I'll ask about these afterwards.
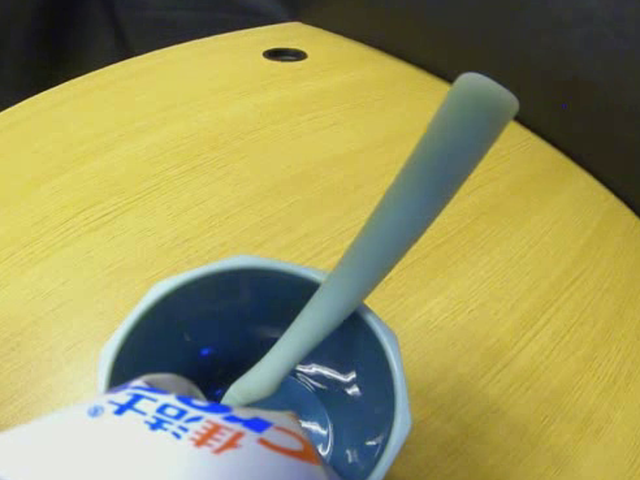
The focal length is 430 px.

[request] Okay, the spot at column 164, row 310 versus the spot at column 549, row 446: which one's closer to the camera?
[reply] spot at column 164, row 310
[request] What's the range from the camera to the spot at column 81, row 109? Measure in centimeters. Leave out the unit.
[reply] 42.8
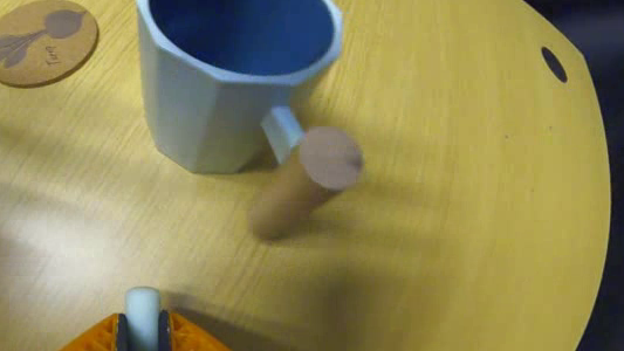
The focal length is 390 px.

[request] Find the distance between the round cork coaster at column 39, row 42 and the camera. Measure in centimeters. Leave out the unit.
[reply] 18.5
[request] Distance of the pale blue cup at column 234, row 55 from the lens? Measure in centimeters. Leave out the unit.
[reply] 19.6
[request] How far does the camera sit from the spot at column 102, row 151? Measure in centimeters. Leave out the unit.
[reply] 18.3
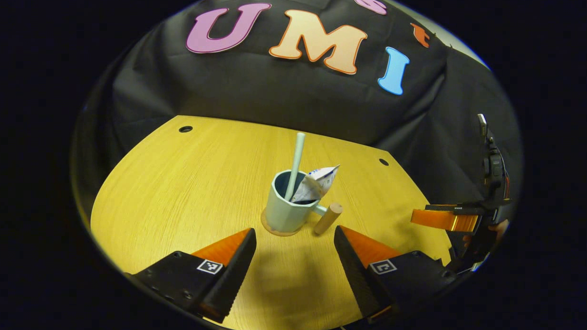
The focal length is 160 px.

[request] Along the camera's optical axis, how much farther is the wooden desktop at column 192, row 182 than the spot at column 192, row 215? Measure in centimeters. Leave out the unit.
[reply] 6.0
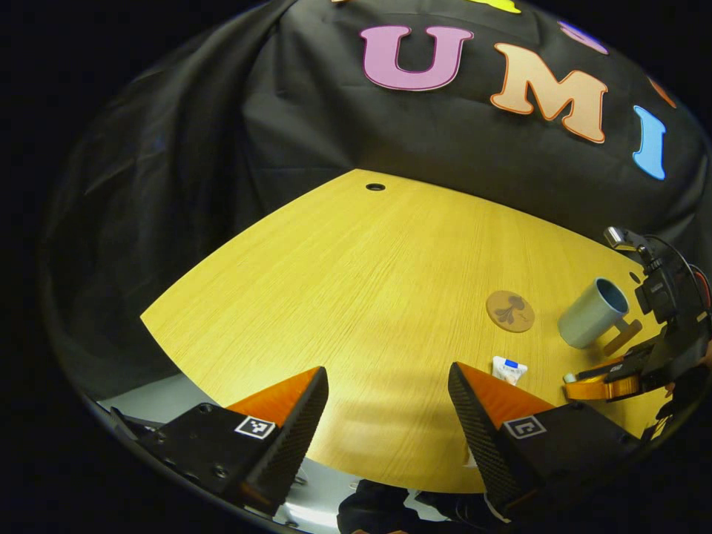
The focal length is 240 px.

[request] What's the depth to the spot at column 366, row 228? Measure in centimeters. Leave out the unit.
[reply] 45.6
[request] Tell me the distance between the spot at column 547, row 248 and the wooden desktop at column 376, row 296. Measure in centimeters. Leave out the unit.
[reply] 45.4
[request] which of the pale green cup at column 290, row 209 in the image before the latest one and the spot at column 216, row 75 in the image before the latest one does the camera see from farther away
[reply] spot at column 216, row 75 in the image before the latest one
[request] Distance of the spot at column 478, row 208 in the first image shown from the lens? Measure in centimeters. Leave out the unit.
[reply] 37.8
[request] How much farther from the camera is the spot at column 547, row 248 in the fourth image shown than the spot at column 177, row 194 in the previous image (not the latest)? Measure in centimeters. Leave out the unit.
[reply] 19.2
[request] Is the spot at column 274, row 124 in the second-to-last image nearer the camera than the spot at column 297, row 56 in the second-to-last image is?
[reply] no
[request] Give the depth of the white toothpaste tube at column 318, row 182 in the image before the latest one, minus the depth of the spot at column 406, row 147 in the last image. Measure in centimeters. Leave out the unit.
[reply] -45.8
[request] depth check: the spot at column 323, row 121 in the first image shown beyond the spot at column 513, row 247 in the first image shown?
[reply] yes
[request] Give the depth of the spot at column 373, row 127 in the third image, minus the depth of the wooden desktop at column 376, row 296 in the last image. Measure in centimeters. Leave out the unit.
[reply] 32.3
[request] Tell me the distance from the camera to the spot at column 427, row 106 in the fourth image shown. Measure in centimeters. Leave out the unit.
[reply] 48.7
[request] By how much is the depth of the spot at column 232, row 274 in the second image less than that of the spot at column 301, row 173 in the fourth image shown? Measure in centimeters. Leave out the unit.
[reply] 53.1
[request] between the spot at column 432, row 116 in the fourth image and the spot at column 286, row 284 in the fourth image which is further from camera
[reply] spot at column 432, row 116 in the fourth image
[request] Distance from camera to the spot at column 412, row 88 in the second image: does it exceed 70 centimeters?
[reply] no
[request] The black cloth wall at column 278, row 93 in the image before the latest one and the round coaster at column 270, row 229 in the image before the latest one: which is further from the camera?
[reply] black cloth wall
